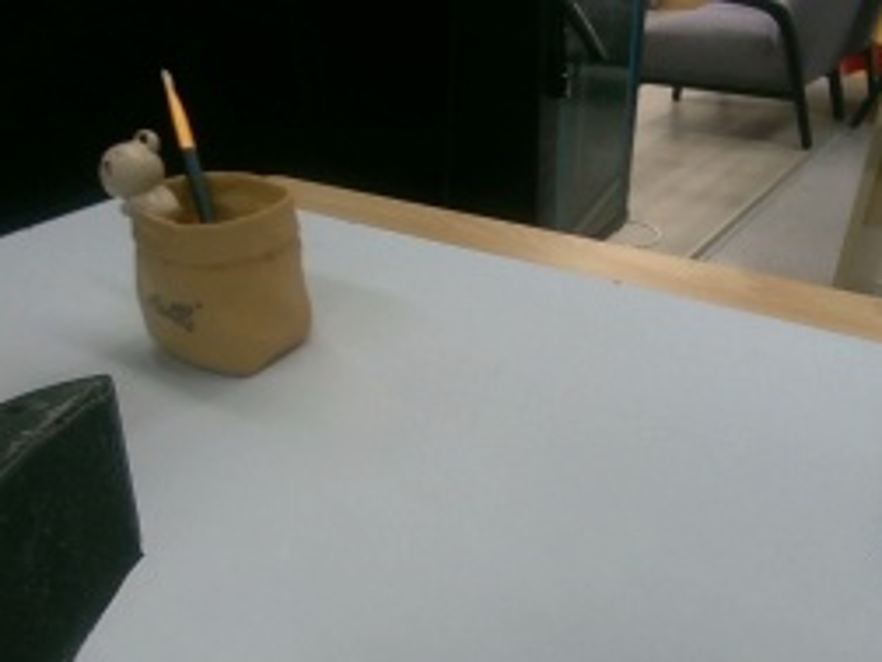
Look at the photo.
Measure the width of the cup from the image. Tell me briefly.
Best guess: 78mm.
